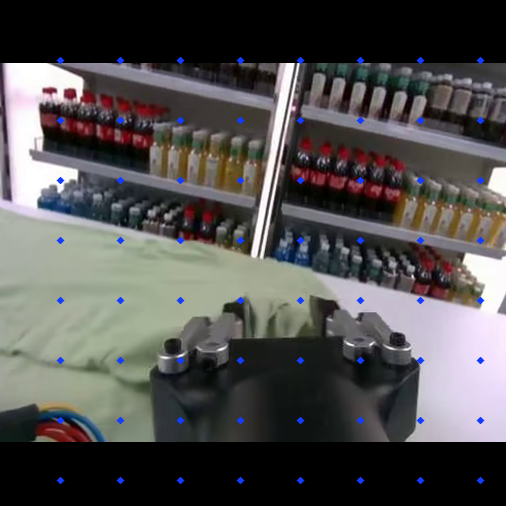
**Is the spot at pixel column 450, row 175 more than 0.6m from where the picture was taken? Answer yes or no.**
Yes.

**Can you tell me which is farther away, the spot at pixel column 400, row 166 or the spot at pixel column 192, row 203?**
The spot at pixel column 192, row 203 is farther.

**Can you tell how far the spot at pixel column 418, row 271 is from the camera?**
Around 1.25m.

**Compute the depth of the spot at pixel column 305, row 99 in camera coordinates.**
I'd estimate 1.18m.

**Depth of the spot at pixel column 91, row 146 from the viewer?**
The spot at pixel column 91, row 146 sits about 1.33m away.

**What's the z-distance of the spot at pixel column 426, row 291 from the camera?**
It's about 1.26m away.

